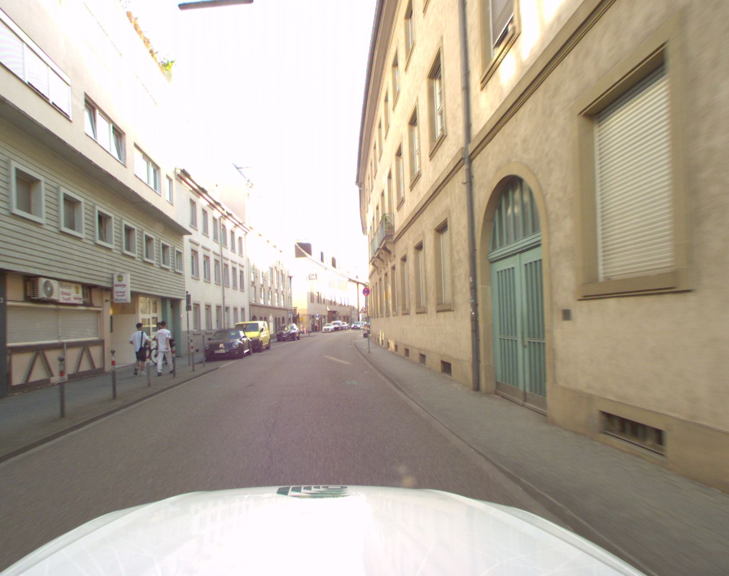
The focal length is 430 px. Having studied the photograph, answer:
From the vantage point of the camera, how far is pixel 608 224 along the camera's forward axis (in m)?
5.60

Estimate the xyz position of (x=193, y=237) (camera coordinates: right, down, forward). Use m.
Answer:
(-10.06, -2.91, 24.34)

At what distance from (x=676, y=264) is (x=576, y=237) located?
161cm

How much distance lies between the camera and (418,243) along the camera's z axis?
14.6 metres

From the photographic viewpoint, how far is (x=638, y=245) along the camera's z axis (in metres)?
5.12

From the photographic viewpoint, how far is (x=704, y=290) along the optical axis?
404cm

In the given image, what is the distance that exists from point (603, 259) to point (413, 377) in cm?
635

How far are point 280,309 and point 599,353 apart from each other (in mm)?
47118

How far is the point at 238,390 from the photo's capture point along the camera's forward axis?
9.72 m

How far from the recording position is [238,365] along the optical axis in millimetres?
16310

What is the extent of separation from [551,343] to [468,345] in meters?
3.31

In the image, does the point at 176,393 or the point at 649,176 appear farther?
the point at 176,393

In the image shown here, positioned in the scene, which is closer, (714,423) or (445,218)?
(714,423)

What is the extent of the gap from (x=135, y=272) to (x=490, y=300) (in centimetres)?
1313

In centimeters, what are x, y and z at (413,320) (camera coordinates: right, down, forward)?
(162, 116, 1558)

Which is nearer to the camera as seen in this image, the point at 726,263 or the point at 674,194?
the point at 726,263

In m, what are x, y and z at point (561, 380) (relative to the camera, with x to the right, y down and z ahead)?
(2.64, 1.27, 6.25)

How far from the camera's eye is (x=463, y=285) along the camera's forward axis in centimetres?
999

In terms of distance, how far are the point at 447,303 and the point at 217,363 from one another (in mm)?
10825

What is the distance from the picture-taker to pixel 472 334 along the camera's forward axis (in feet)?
30.9

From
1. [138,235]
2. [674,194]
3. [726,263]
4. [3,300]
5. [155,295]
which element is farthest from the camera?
[155,295]

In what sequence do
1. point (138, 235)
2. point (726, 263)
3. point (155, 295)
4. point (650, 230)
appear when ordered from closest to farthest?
point (726, 263) → point (650, 230) → point (138, 235) → point (155, 295)

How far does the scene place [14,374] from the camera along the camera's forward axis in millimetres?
9042
